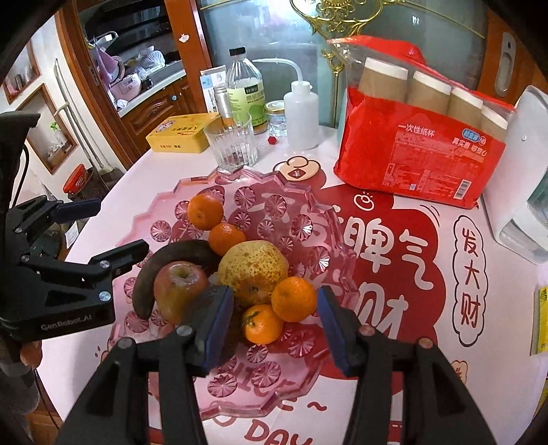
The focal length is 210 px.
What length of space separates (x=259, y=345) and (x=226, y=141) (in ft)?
0.969

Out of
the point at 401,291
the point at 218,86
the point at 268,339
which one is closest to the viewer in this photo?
the point at 268,339

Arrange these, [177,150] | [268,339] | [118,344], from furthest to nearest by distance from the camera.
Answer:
[177,150]
[268,339]
[118,344]

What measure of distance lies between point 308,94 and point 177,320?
367mm

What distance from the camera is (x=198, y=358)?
0.064 meters

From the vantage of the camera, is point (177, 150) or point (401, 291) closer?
point (401, 291)

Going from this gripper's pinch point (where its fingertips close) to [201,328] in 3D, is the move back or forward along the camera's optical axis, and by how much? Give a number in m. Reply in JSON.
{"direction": "back", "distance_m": 0.051}

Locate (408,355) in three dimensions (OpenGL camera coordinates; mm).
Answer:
(54, -48, -61)

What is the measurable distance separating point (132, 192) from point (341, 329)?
0.472 meters

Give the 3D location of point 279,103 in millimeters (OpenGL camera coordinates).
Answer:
(11, 272, -369)

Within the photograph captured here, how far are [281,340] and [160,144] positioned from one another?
0.491m

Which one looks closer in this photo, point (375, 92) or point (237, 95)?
point (375, 92)

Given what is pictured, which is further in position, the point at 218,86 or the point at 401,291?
the point at 218,86

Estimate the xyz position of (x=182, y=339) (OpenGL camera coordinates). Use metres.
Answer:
(-0.036, -0.041, -0.069)

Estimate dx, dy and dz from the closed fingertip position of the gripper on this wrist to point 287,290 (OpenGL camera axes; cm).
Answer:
(0.9, -1.0, -4.4)

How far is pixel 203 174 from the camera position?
1.196ft

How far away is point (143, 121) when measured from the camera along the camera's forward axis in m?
0.975

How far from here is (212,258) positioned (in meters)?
0.243

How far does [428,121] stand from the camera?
0.175 m

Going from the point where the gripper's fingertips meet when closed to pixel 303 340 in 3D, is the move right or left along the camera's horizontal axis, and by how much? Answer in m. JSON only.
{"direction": "right", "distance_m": 0.024}

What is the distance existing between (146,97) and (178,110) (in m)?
0.320

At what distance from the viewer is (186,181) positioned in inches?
10.09

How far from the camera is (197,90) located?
445 millimetres

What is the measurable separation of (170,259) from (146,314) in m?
0.070

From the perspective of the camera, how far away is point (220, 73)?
37.8cm

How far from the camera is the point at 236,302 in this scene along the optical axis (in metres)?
0.191

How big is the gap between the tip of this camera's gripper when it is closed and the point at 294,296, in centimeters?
4.6
